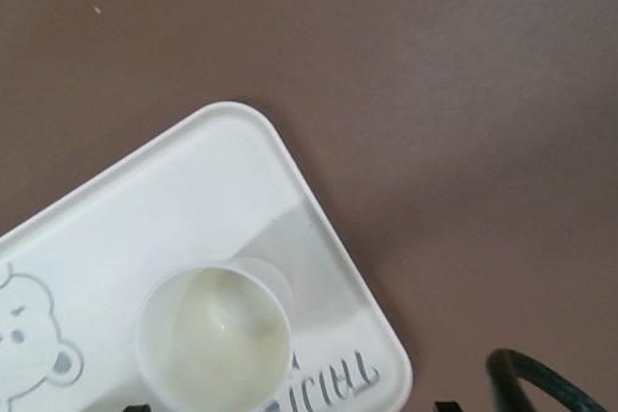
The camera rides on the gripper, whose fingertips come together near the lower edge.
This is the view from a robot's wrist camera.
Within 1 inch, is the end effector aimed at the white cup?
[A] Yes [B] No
B
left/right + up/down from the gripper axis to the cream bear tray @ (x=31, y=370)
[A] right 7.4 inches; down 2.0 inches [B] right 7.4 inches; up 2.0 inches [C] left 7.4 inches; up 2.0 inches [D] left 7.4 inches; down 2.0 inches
D
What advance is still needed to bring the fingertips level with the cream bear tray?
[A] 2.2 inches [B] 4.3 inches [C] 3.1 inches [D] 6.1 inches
D
